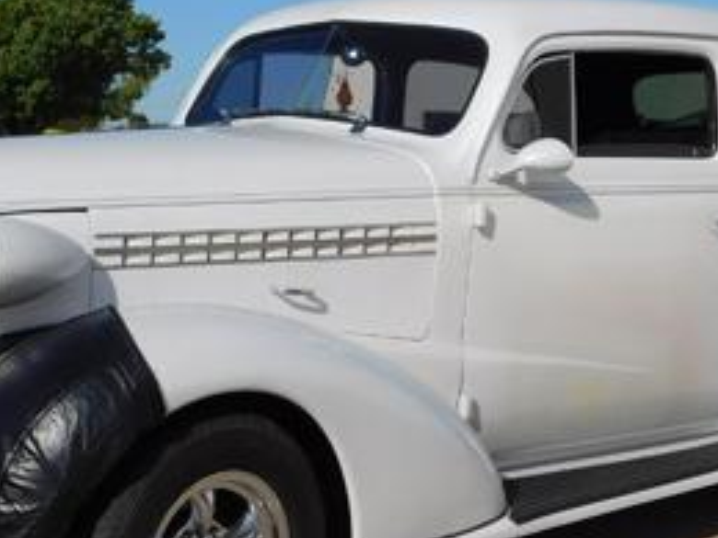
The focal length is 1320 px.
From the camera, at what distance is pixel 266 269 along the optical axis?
11.6 feet

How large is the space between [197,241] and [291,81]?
1172 mm

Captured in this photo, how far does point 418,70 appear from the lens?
13.8 feet

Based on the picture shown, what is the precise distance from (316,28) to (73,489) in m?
2.13

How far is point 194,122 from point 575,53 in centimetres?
136

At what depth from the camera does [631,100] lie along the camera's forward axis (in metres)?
4.45

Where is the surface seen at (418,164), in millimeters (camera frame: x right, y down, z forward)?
(174, -311, 3869)

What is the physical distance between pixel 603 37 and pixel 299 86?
1030 millimetres

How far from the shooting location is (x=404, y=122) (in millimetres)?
4129

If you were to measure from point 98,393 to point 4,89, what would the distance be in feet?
131

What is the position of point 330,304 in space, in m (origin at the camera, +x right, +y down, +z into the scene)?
(-0.08, 0.10, 3.63)

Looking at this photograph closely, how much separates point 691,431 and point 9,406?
8.65 feet

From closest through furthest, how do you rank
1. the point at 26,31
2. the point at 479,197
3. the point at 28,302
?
1. the point at 28,302
2. the point at 479,197
3. the point at 26,31

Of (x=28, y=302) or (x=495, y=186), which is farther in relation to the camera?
(x=495, y=186)

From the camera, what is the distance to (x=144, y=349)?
10.1 feet

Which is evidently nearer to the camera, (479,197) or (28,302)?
(28,302)

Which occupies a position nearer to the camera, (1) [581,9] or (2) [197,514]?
(2) [197,514]

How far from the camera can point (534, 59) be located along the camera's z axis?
417 centimetres

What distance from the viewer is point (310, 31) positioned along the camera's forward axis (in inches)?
178

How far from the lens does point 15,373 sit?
3.03 m

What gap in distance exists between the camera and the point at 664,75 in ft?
15.1

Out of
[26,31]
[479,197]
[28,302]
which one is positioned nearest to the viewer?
[28,302]

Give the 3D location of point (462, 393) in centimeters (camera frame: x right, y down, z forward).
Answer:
(31, 36, 392)
